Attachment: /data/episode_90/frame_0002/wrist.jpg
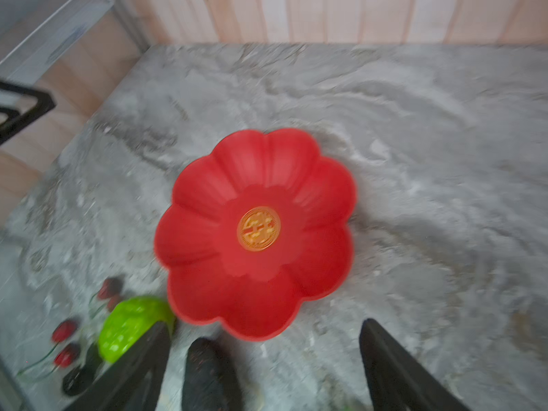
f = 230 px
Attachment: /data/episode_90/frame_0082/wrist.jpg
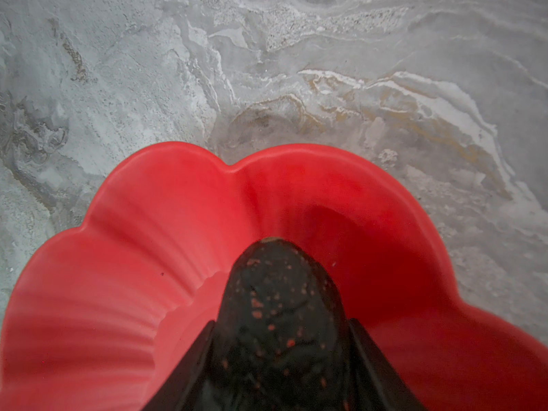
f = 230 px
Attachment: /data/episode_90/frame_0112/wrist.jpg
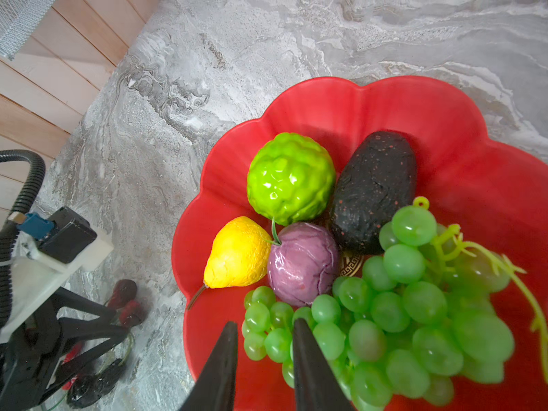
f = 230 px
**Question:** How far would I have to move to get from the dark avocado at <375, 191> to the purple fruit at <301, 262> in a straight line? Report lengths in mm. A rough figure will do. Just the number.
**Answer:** 64

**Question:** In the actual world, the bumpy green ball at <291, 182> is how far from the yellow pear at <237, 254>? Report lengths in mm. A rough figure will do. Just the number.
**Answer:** 66

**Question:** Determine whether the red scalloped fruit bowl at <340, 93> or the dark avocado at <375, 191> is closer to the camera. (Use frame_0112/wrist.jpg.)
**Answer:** dark avocado

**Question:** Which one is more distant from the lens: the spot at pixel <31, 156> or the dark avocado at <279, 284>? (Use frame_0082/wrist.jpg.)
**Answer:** spot at pixel <31, 156>

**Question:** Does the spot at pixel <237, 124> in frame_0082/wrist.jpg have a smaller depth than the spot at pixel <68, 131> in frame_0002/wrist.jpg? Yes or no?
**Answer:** yes

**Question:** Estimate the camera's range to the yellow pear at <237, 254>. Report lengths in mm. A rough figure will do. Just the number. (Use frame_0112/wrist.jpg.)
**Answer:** 176

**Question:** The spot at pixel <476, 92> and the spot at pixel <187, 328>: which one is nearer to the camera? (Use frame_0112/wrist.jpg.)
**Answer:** spot at pixel <187, 328>

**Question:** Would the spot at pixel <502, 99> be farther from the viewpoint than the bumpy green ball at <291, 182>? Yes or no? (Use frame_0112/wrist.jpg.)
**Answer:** yes

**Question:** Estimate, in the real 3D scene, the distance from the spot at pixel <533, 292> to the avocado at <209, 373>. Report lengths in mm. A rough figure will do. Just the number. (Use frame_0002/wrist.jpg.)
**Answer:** 318

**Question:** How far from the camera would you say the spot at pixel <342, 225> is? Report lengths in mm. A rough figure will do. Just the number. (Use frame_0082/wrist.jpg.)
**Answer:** 96

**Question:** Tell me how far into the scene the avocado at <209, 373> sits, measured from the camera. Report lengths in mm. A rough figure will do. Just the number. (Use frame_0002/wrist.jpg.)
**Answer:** 232

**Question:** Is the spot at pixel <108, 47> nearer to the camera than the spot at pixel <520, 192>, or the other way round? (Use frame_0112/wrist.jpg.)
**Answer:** spot at pixel <520, 192>

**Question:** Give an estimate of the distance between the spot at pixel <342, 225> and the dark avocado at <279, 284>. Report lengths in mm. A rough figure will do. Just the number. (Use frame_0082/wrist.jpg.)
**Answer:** 38

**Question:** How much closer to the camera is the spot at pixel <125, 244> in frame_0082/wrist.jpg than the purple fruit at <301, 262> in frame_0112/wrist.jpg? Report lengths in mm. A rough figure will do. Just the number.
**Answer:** 24

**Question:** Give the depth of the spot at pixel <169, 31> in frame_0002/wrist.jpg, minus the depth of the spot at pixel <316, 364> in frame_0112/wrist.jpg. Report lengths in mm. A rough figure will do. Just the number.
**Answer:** 552

